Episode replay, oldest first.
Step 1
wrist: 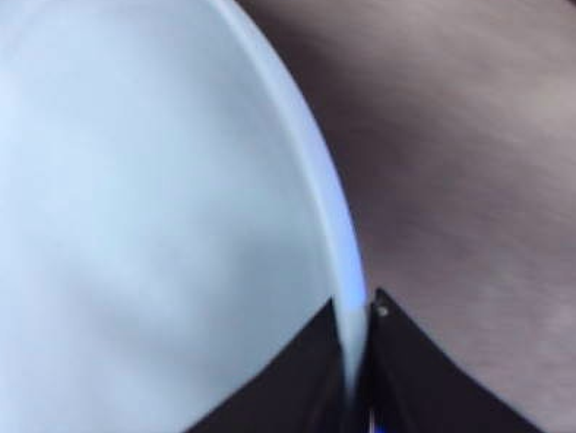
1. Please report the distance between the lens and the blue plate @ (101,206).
208mm
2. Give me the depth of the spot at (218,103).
168mm
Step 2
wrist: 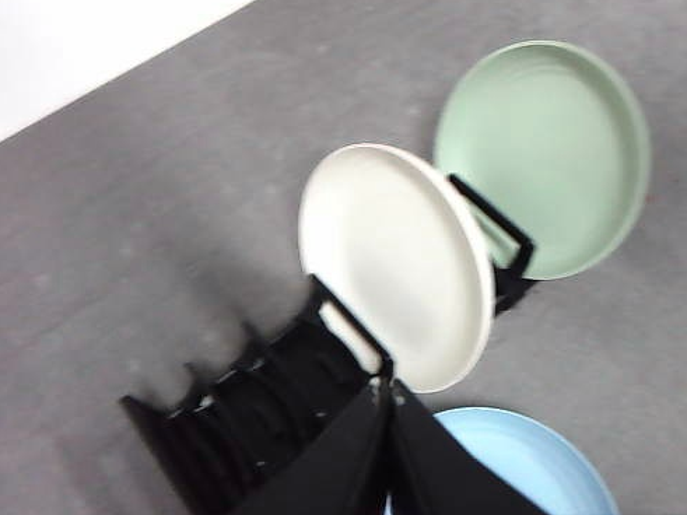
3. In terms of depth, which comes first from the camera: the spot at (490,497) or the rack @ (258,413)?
the spot at (490,497)
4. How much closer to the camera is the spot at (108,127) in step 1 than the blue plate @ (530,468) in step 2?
292mm
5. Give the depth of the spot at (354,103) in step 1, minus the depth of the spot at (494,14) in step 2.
-478mm
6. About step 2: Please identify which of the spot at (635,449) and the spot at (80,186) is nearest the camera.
the spot at (635,449)
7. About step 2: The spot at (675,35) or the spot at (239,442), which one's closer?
the spot at (239,442)
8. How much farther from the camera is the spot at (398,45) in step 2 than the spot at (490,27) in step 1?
483mm
